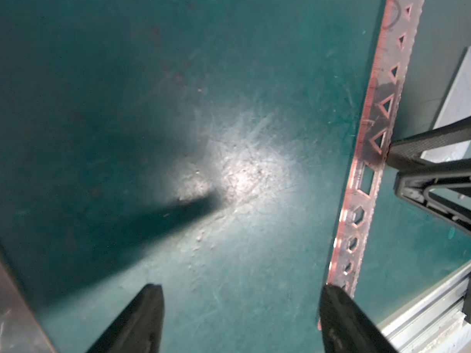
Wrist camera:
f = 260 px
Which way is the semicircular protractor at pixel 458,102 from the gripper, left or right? Right
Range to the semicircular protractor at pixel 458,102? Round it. 0.19 metres
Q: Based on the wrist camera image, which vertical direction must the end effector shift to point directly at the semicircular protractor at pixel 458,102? Up
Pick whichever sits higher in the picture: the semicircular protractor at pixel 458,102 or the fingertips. The semicircular protractor at pixel 458,102
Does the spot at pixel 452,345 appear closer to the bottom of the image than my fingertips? Yes
